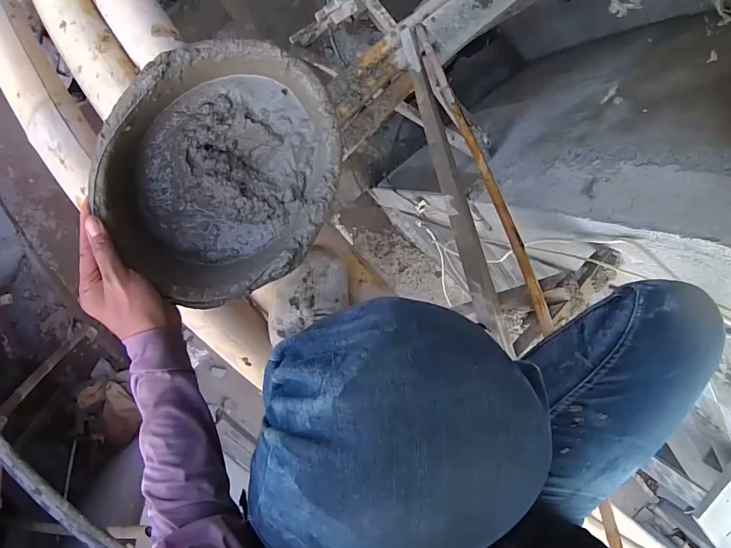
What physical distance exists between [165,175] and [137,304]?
0.16 metres

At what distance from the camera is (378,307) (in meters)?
0.21

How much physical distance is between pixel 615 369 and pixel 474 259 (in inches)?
21.88

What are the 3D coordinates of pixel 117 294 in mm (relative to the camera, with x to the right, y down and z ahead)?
(-219, 18, 341)

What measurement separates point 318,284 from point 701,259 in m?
0.64

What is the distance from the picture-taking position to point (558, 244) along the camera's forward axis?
43.27 inches

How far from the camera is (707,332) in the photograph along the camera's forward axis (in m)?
0.35

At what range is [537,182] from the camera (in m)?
1.22

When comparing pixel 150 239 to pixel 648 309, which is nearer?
pixel 648 309

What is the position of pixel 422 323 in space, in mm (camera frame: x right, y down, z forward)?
(25, 22, 196)

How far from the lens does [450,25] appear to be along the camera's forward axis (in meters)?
1.44

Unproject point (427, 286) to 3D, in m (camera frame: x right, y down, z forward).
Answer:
(0.496, 0.098, 3.544)

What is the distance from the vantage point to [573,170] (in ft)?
3.65

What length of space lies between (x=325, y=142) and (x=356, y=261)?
0.752 ft

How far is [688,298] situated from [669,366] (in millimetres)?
75

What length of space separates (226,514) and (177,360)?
14.5 centimetres

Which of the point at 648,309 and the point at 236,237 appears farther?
the point at 236,237

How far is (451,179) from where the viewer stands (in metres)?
1.01

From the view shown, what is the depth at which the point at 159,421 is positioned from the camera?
350 mm

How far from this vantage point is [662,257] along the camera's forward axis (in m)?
0.70
